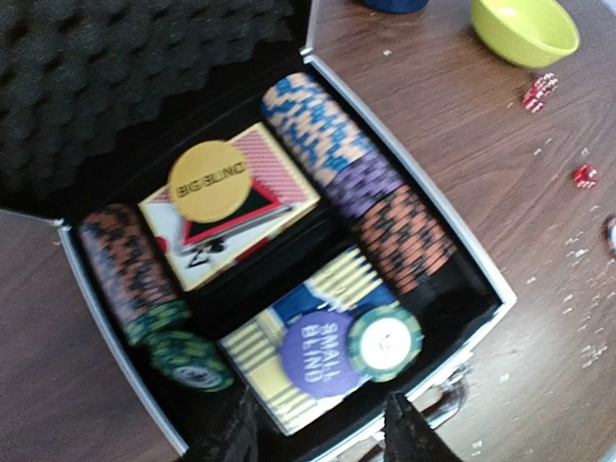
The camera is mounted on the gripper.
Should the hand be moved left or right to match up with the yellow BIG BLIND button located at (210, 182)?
left
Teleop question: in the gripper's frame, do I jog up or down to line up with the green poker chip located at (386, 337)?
down
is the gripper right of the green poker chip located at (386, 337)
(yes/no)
no
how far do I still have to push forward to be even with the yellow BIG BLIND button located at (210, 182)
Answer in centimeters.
approx. 10.3 centimeters
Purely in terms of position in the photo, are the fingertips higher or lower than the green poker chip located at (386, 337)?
lower
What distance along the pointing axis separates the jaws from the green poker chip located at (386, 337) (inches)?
approx. 2.5 inches
